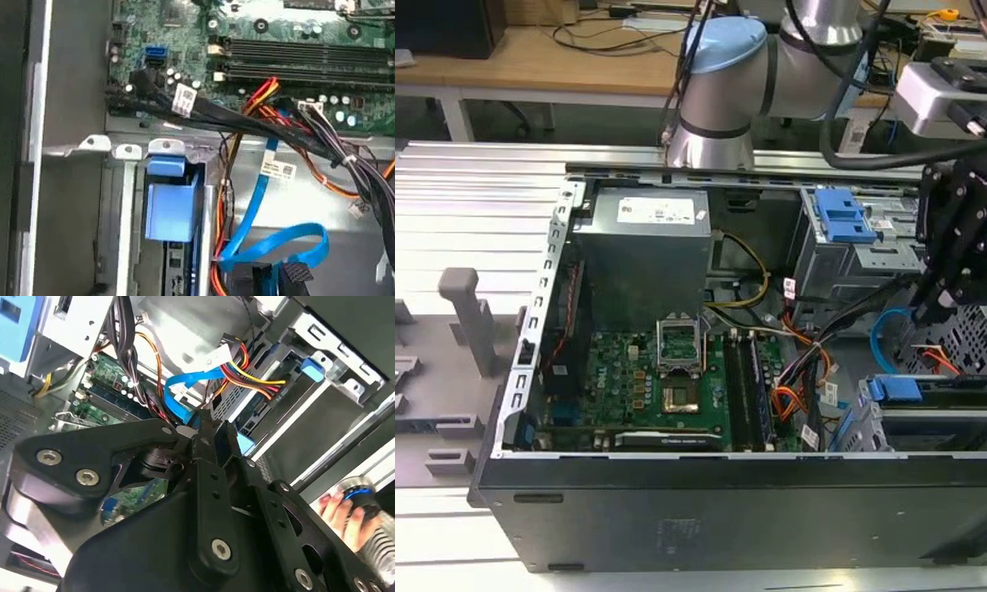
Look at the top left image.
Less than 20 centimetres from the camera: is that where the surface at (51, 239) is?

No.

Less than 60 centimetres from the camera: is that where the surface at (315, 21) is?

Yes.

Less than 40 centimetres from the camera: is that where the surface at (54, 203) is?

Yes.

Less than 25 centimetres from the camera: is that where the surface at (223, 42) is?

No.

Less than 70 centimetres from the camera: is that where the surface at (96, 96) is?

Yes.

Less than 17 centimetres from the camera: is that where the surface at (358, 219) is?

No.

